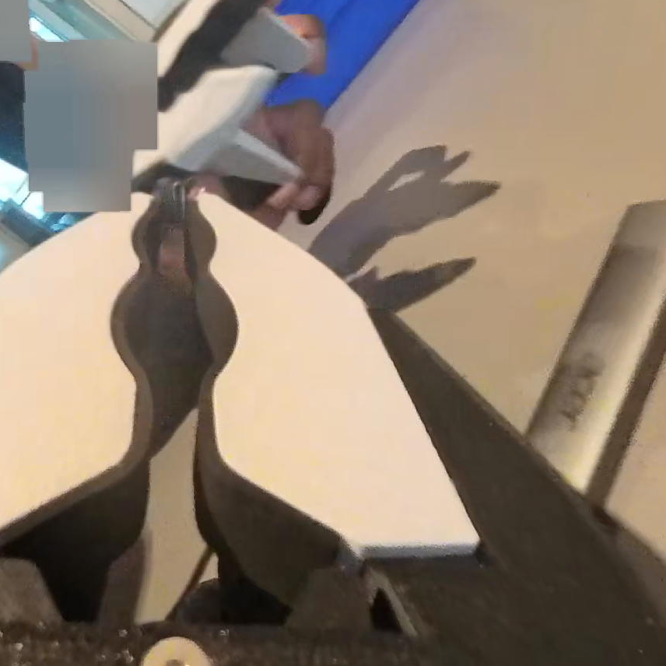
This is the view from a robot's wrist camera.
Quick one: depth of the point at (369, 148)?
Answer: 44.6 cm, roughly.
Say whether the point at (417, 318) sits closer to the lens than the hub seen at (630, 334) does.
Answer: No.
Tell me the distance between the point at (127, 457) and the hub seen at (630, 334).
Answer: Close to 15.4 cm.
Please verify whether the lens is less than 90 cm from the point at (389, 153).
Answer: Yes.
